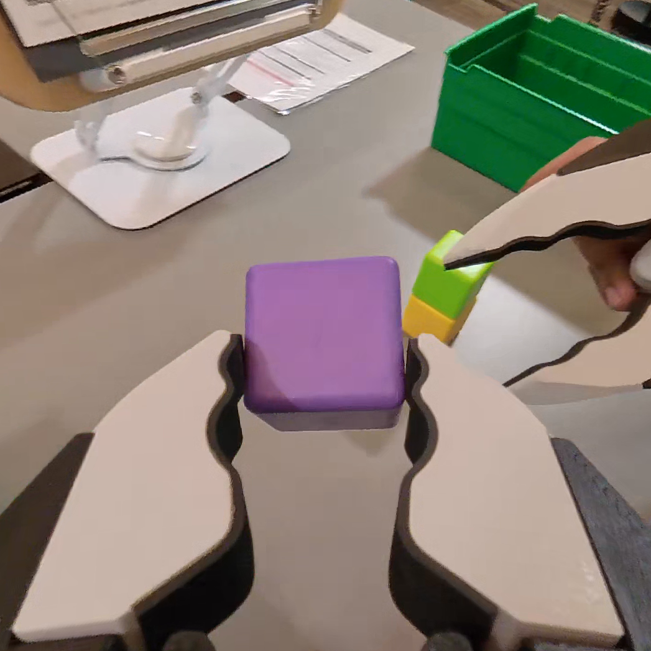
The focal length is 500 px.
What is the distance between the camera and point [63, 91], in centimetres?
35.1 cm
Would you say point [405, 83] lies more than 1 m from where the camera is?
no
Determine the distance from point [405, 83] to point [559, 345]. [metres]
0.448 m
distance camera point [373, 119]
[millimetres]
645 mm
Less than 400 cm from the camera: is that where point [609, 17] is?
yes
